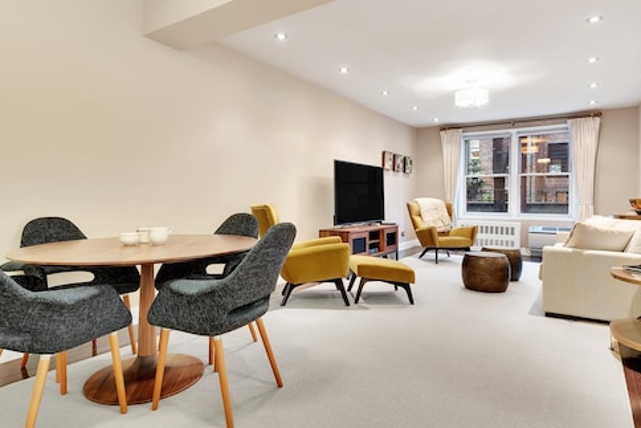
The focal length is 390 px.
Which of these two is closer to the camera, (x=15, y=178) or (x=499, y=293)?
(x=15, y=178)

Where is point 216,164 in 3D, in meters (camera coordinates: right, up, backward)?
(-1.04, 0.49, -3.93)

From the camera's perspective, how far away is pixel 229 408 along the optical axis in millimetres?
1770

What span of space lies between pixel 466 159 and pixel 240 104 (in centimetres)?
565

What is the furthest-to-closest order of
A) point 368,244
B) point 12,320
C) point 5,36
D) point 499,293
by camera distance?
point 368,244, point 499,293, point 5,36, point 12,320

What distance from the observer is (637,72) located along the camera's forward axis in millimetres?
4665

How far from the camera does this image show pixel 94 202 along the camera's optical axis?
9.74ft

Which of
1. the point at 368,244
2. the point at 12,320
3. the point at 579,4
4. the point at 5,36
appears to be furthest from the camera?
the point at 368,244

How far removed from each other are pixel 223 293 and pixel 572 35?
155 inches

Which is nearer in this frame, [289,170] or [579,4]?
[579,4]

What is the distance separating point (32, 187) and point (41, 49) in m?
0.94

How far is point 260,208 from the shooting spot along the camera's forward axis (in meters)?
4.07

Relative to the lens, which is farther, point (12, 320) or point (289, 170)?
point (289, 170)

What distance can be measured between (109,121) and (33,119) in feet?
1.66

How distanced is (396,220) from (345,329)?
15.8 ft

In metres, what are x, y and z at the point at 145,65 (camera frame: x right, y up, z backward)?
(-1.47, 1.24, -3.25)

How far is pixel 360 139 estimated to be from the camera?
6456 millimetres

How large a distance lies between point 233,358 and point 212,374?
0.77ft

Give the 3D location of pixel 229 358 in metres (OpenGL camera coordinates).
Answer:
(-0.57, -0.91, -2.53)

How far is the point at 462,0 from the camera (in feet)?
9.86

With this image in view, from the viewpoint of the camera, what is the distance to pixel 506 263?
420 cm

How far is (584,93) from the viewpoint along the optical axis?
18.6ft

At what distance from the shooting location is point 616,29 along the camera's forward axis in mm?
3500
